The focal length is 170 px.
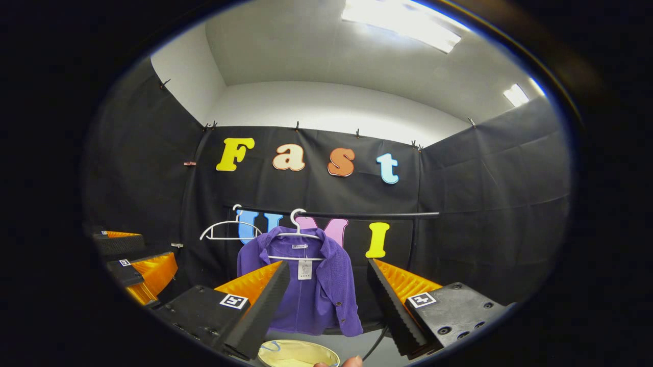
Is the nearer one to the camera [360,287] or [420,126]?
[360,287]

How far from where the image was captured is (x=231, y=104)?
1.55 meters

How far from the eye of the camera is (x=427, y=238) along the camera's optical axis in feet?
3.26

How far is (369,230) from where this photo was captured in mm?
1044

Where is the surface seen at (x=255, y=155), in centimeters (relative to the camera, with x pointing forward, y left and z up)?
(108.2, 52.1, 26.1)

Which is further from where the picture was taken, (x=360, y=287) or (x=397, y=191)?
(x=397, y=191)

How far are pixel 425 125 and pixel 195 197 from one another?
2.87 meters

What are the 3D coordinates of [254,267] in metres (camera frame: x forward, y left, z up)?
(0.395, 0.218, -0.269)

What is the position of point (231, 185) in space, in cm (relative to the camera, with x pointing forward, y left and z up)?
(98.9, 66.2, 1.3)

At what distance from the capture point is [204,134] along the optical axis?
1.02 meters

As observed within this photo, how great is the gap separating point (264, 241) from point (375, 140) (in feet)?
4.11

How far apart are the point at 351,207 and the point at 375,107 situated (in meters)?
1.68

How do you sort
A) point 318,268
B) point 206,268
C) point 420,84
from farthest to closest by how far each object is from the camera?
point 420,84
point 206,268
point 318,268

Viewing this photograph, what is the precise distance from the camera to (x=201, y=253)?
2.674 feet

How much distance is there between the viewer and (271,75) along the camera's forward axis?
176.7cm

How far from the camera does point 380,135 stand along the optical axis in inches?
53.94

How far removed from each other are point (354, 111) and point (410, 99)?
1.25 m

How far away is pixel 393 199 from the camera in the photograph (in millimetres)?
1163

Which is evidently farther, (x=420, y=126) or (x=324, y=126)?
(x=420, y=126)

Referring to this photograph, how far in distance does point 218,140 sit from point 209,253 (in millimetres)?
982

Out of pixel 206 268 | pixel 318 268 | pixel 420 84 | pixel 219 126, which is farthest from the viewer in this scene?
pixel 420 84

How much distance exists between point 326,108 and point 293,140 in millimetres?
959

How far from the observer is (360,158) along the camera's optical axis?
1223mm
